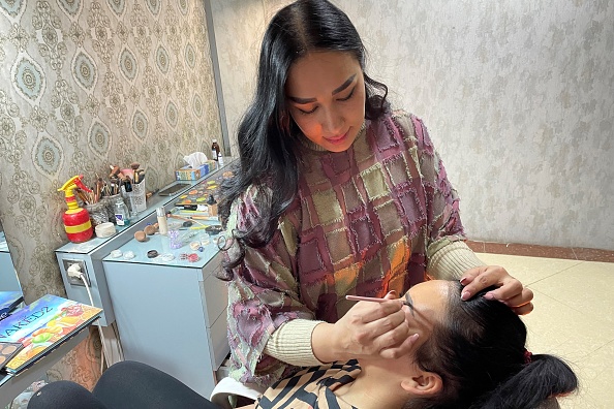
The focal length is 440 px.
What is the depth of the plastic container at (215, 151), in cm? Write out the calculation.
Opposite edges: (214, 139), (217, 161)
Real size ≈ 13.5 cm
Apparent size = √((217 - 214)² + (161 - 139)²) = 22 px
Depth = focal length × real size / apparent size = 440 × 13.5 / 22 = 270.0 cm
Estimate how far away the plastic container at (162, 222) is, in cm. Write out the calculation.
Opposite edges: (160, 207), (164, 235)
Real size ≈ 12.2 cm
Apparent size = √((164 - 160)² + (235 - 207)²) = 28 px
Depth = focal length × real size / apparent size = 440 × 12.2 / 28 = 191.7 cm
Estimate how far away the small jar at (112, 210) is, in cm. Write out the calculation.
Opposite edges: (110, 195), (116, 223)
Real size ≈ 11.8 cm
Apparent size = √((116 - 110)² + (223 - 195)²) = 29 px
Depth = focal length × real size / apparent size = 440 × 11.8 / 29 = 179.0 cm
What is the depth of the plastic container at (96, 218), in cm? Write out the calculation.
Opposite edges: (85, 206), (94, 231)
Real size ≈ 10.9 cm
Apparent size = √((94 - 85)² + (231 - 206)²) = 27 px
Depth = focal length × real size / apparent size = 440 × 10.9 / 27 = 177.6 cm
